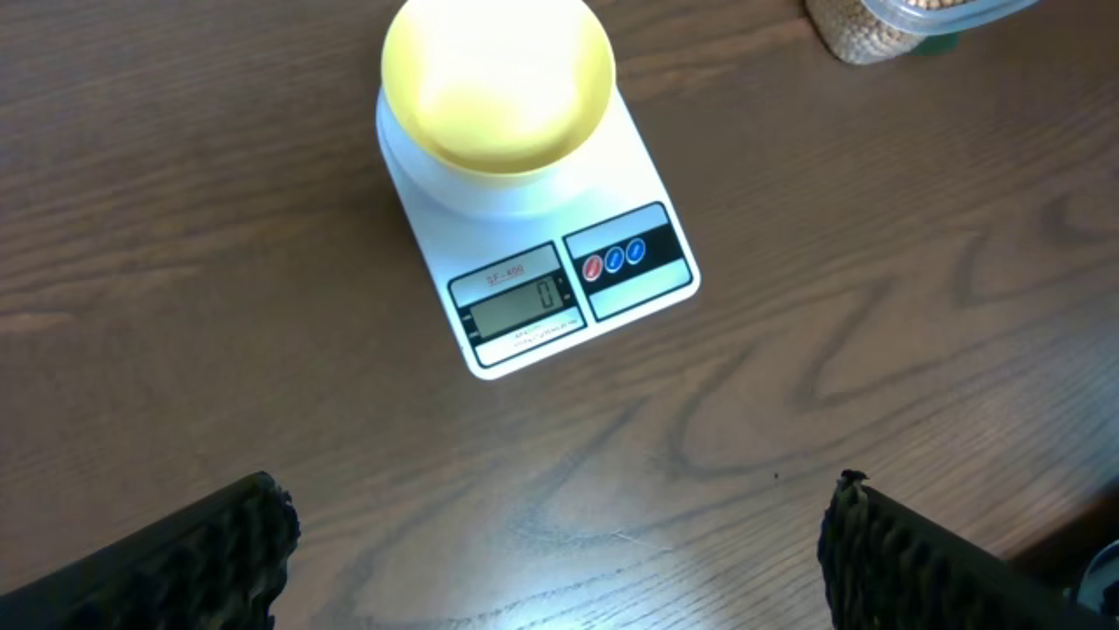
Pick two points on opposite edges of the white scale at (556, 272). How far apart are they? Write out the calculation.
Physical size ≈ 15.1 cm
Edge pixels: (418, 244), (647, 152)
Apparent size = √((647 − 418)² + (244 − 152)²) = 247 px
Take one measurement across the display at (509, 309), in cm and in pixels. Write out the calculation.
Physical size ≈ 5.1 cm
Edge pixels: (476, 323), (557, 290)
Apparent size = √((557 − 476)² + (323 − 290)²) = 87 px
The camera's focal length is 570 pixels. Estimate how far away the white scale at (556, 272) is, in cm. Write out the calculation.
Distance from the camera = focal length × physical size ÷ apparent size = 570 × 15.1 ÷ 247 = 34.8 cm
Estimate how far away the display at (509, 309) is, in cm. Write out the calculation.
Distance from the camera = focal length × physical size ÷ apparent size = 570 × 5.1 ÷ 87 = 33.4 cm
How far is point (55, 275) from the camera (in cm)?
32.4
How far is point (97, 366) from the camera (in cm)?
31.8
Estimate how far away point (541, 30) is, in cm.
32.3
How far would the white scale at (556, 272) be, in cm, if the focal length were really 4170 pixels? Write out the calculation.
Distance from the camera = focal length × physical size ÷ apparent size = 4170 × 15.1 ÷ 247 = 254.9 cm
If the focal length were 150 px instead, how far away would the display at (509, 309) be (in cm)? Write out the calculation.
Distance from the camera = focal length × physical size ÷ apparent size = 150 × 5.1 ÷ 87 = 8.8 cm
